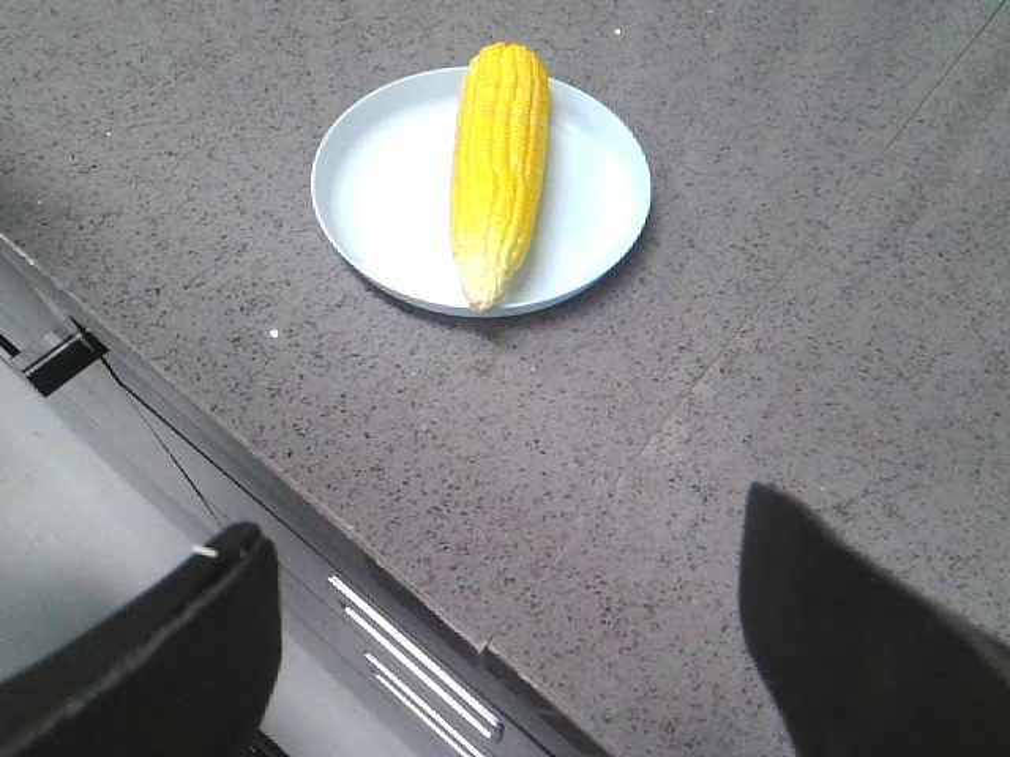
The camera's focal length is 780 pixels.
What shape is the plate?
The plate is round.
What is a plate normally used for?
It is used for holding or serving food.
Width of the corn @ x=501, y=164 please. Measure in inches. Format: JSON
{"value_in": 1.9}
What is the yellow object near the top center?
An ear of corn.
